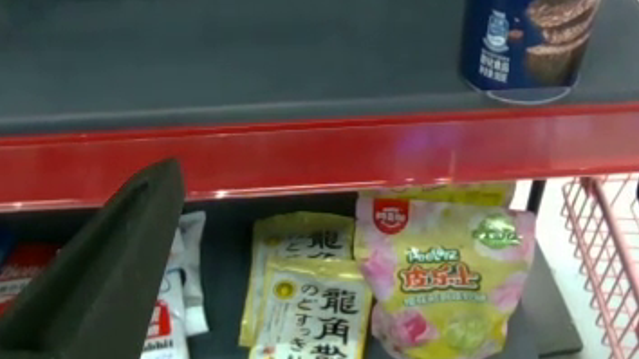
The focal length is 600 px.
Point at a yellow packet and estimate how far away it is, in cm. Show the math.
Position in the image: (302, 316)
Edge pixels: (260, 329), (362, 342)
Size in the image = sqrt((362 - 260)^2 + (342 - 329)^2) = 103 px
Actual size: about 11.6 cm
Distance from the camera = focal length * actual size / size in the image = 600 * 11.6 / 103 = 67.6 cm
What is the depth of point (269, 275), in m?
0.714
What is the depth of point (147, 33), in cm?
37.4
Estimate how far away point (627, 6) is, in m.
0.364
